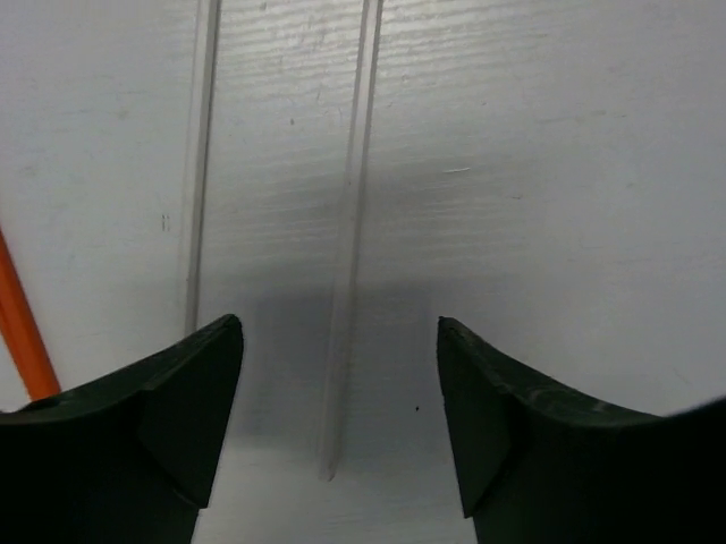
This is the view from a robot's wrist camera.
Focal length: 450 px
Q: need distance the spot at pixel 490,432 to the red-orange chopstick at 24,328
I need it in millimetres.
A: around 174 mm
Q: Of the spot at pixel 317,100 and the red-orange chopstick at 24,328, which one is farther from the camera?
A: the red-orange chopstick at 24,328
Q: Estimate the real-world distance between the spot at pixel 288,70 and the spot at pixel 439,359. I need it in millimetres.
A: around 104 mm
